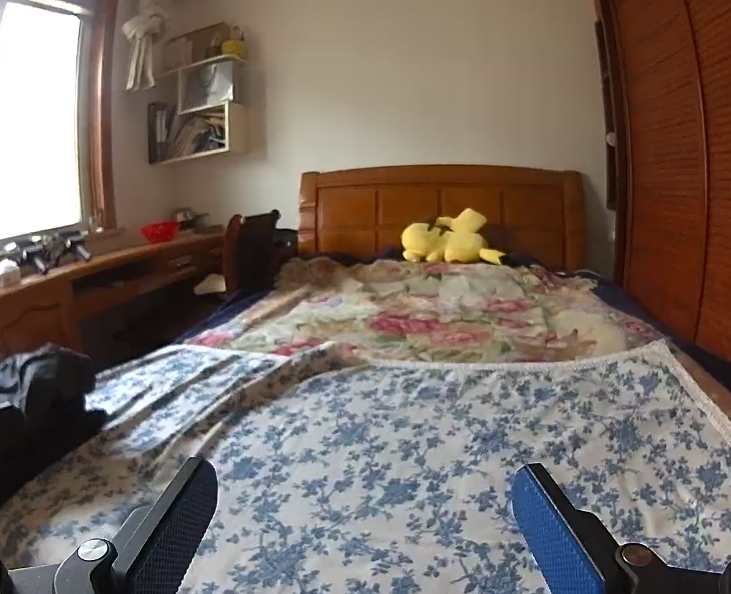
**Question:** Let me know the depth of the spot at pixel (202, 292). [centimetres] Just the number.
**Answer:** 192.9

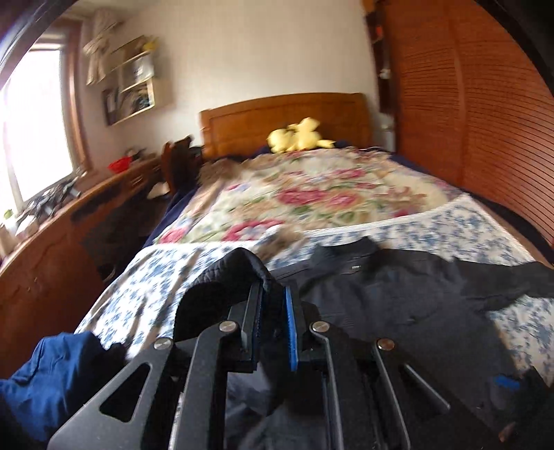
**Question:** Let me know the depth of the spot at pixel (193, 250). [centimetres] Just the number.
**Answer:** 65.0

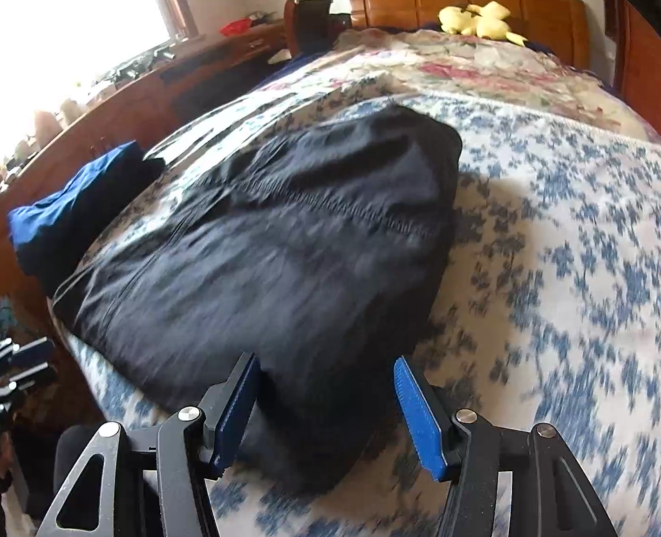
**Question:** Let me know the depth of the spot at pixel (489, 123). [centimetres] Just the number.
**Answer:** 41.9

